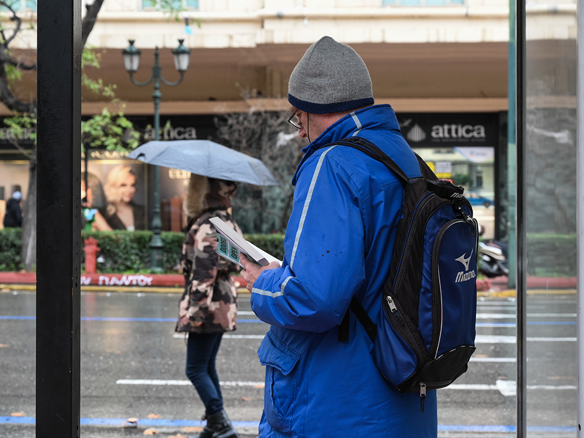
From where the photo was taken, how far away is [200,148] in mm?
5066

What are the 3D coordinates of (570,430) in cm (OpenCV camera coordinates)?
(93, 71, 218)

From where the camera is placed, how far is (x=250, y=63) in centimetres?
1958

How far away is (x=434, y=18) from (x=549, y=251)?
15907 mm

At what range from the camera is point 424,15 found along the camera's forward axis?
17.1 m

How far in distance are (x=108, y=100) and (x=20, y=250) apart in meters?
6.31

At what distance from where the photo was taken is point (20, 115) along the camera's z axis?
17.3m

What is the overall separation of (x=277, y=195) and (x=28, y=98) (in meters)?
7.52

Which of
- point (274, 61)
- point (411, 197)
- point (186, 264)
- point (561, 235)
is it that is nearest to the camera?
point (411, 197)

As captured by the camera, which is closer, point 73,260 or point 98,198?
point 73,260

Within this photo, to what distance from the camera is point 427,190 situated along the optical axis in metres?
1.95

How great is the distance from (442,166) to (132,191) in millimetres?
10085

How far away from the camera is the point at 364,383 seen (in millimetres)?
1924

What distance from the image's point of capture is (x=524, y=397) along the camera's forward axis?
8.66 feet

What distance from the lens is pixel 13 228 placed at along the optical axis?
18.2 metres

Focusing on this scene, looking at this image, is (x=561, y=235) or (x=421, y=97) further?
(x=421, y=97)

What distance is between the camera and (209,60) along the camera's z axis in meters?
19.3

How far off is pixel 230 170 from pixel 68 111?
2.78 metres

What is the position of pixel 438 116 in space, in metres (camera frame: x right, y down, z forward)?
(4.52, -3.17, 20.13)

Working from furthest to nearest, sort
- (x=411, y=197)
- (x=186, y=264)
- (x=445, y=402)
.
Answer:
(x=445, y=402) > (x=186, y=264) > (x=411, y=197)

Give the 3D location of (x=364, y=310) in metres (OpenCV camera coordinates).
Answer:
(0.21, 0.27, 1.95)

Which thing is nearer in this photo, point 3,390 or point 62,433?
point 62,433

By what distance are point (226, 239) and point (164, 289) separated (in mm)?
12818
